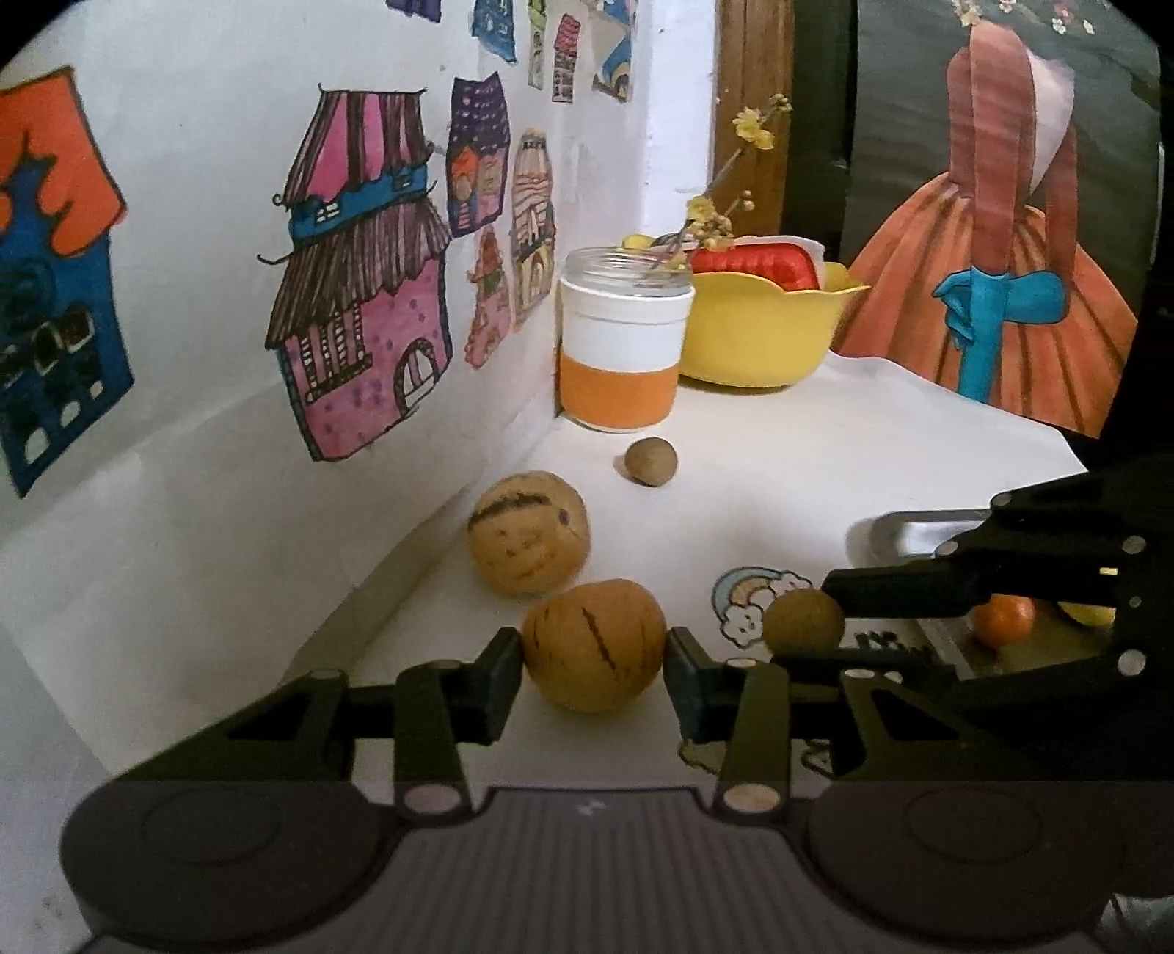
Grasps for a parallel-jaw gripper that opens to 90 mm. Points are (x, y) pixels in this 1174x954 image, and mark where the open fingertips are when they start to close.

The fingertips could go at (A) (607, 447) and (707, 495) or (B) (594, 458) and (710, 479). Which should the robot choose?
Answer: B

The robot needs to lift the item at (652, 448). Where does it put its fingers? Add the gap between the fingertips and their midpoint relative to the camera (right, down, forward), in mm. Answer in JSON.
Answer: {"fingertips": [[605, 494], [691, 455]], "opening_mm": 69, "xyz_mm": [33, -20, 298]}

